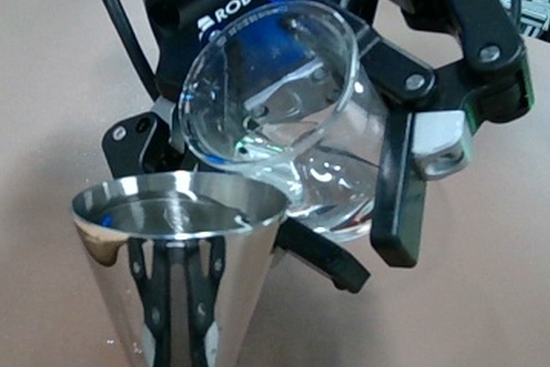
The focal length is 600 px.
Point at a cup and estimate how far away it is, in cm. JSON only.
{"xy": [281, 109], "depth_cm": 18.8}
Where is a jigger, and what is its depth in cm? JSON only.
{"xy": [178, 243], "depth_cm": 11.1}
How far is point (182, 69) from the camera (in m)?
0.21
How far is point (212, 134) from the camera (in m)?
0.19
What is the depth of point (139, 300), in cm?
11.7
